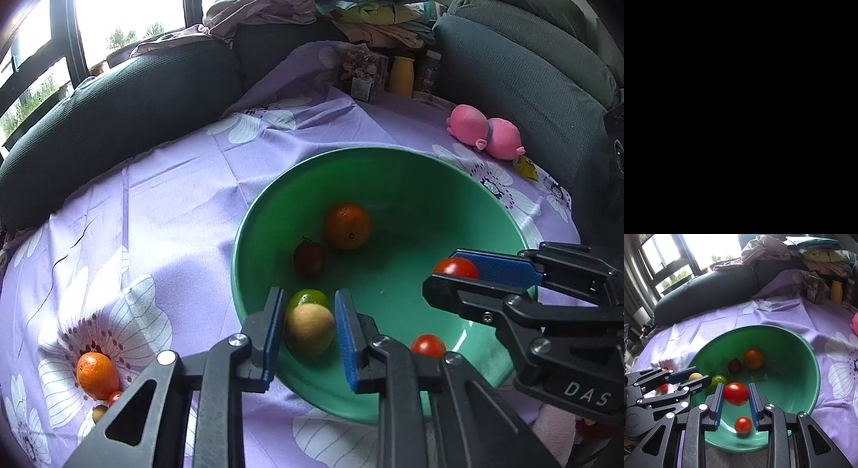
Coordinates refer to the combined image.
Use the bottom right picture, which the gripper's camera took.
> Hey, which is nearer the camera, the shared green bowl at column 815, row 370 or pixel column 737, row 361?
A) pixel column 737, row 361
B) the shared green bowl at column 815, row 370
B)
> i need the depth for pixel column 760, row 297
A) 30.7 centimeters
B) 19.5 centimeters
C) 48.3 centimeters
C)
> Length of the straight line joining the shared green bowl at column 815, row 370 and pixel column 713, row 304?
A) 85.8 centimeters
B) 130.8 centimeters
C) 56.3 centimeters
C)
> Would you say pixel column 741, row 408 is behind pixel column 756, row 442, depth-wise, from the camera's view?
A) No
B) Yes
B)
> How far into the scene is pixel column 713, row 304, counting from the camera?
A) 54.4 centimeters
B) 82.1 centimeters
A)
